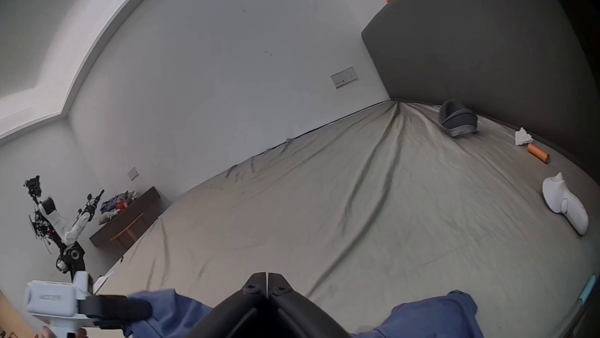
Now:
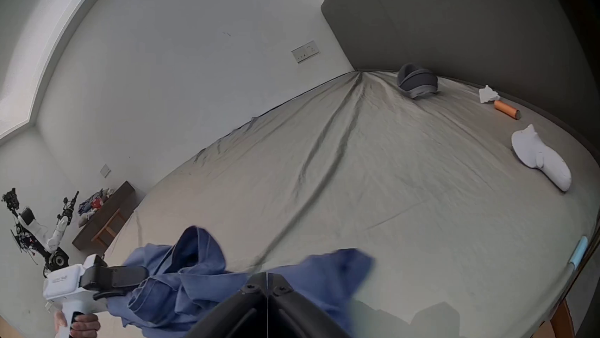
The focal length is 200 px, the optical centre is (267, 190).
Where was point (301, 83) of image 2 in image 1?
[338, 109]
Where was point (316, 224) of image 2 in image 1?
[365, 260]
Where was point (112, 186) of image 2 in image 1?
[138, 190]
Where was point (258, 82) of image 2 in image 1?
[296, 104]
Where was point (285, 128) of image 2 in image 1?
[324, 155]
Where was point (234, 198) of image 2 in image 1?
[275, 222]
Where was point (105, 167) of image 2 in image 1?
[133, 169]
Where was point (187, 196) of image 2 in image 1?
[220, 212]
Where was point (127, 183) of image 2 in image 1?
[153, 188]
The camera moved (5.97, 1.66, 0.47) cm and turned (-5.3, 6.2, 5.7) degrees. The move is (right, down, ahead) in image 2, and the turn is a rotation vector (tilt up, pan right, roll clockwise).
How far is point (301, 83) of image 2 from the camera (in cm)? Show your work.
Match in image 1: (338, 109)
Lens distortion: too large to triangulate
Depth ~ 126.3 cm
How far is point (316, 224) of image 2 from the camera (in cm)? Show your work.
Match in image 1: (365, 260)
Lens distortion: too large to triangulate
Depth ~ 30.9 cm
